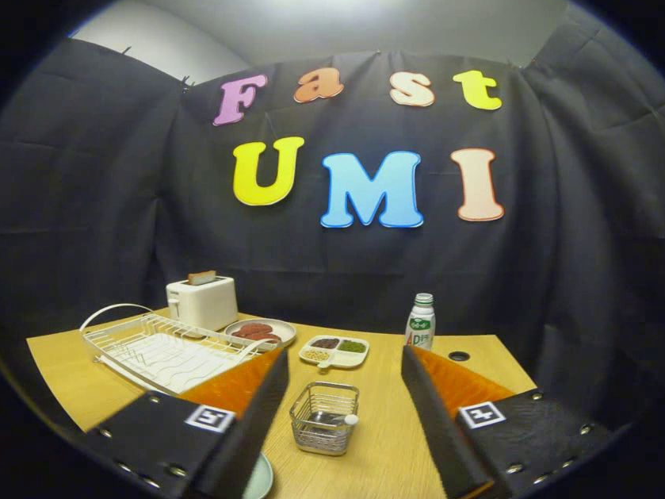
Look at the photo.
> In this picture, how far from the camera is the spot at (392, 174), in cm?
82.9 cm
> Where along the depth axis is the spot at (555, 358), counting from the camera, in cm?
52.6 cm
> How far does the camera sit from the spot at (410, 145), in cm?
81.4 cm
